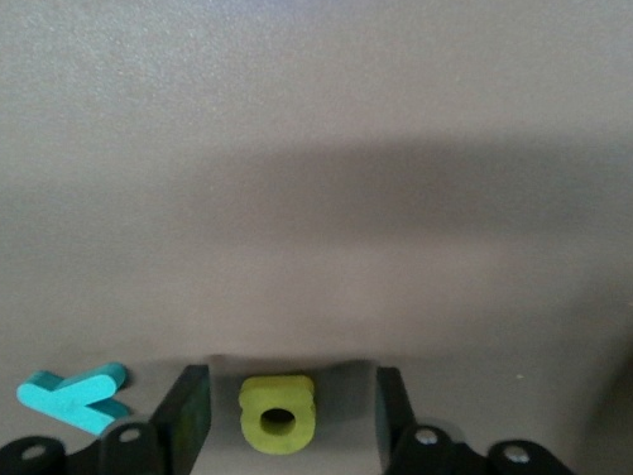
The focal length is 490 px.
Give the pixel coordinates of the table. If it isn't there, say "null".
[325, 100]
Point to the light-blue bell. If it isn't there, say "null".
null
